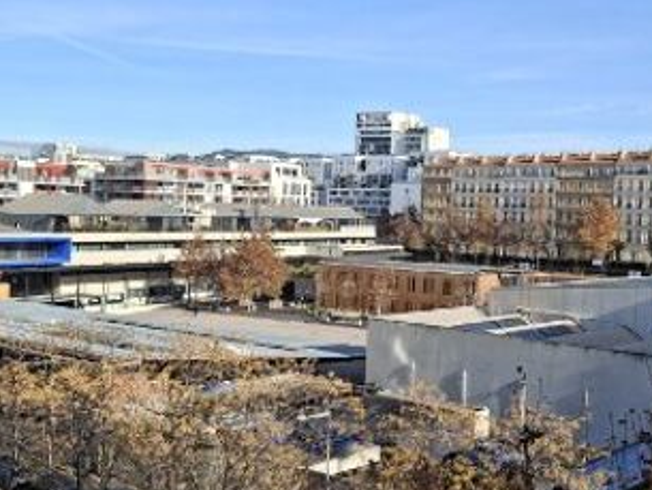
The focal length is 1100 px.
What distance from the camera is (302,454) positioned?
79.3 feet

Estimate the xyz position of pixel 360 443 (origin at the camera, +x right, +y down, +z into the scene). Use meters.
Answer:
(0.92, 5.23, 29.18)

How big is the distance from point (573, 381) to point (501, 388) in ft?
10.2

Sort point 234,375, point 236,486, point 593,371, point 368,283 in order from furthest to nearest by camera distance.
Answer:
point 368,283, point 593,371, point 234,375, point 236,486

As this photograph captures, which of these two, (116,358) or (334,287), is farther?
(334,287)

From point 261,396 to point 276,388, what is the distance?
1.13 meters

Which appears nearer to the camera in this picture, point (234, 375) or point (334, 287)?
point (234, 375)

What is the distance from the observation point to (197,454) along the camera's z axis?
23860mm

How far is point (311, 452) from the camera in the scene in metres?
27.6

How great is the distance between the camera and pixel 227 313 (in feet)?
255

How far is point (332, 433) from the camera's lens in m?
29.7

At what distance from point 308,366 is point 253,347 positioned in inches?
289

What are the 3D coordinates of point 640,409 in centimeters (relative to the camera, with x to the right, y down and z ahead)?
(1020, 537, 3500)

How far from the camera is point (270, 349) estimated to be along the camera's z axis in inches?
1614

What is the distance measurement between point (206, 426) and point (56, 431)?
7816 millimetres

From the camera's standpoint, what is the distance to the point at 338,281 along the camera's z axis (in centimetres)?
7827

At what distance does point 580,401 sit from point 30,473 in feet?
57.0

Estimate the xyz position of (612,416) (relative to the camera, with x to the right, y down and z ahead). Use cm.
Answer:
(918, 550, 3465)

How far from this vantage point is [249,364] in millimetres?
27645

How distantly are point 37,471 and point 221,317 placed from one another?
40460 millimetres

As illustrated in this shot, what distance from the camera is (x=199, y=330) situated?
4916cm

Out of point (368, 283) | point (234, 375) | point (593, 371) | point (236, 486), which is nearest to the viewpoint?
point (236, 486)
